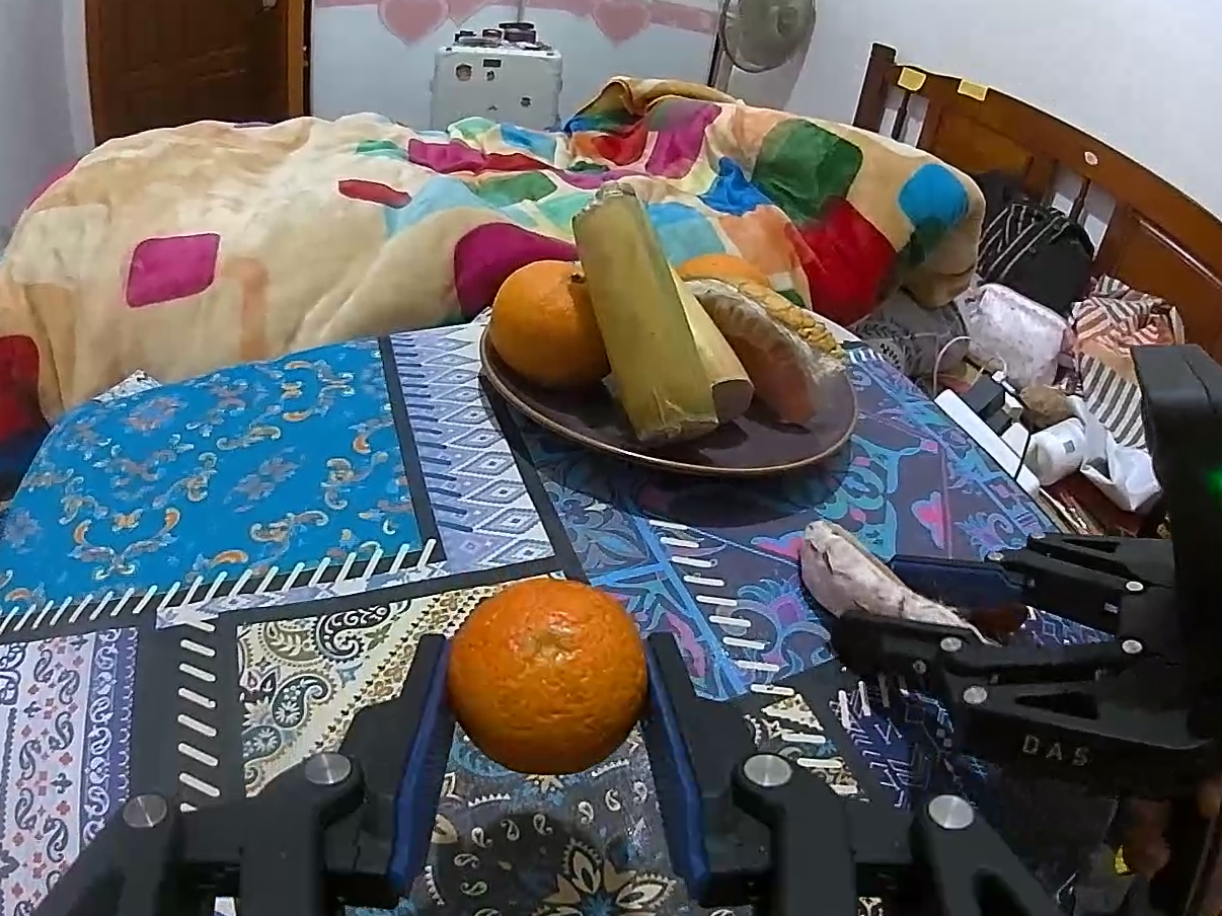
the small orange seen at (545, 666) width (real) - 0.03 m
